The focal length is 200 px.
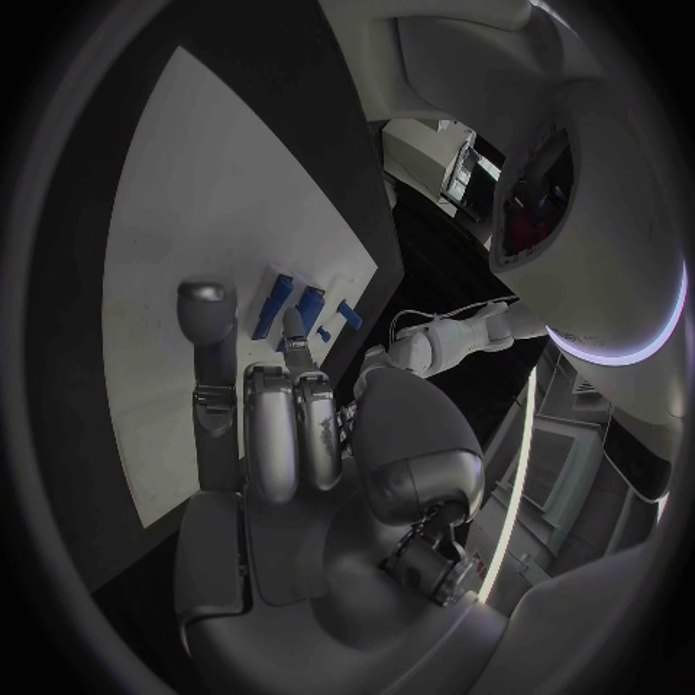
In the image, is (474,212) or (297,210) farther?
(474,212)

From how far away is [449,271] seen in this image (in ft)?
4.323

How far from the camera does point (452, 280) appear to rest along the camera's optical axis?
1.320m

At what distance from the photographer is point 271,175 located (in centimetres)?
10.5

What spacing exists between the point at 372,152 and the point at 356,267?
0.484 feet

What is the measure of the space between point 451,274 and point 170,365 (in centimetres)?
159.8

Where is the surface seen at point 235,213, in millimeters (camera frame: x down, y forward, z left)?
(-65, 99, 66)

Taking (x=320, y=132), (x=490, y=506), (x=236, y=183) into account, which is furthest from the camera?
(x=490, y=506)

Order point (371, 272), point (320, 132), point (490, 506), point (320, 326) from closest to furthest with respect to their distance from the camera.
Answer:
1. point (320, 132)
2. point (320, 326)
3. point (371, 272)
4. point (490, 506)

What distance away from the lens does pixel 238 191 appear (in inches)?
3.65

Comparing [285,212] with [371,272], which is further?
[371,272]

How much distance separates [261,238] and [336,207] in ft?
0.296

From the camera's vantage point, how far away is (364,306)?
0.476 m

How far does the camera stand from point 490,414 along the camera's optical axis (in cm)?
119.7

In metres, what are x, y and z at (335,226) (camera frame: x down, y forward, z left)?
(-0.104, 0.196, 0.008)

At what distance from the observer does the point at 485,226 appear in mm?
1197

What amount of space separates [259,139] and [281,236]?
6.5 centimetres

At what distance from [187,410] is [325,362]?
0.340 meters

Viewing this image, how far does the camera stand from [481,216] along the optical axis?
1.176m

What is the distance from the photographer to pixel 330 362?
1.679 ft

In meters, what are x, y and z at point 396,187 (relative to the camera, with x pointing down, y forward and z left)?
(-1.002, 1.315, -0.418)

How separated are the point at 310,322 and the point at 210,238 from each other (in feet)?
0.394

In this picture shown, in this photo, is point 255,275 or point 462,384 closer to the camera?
point 255,275
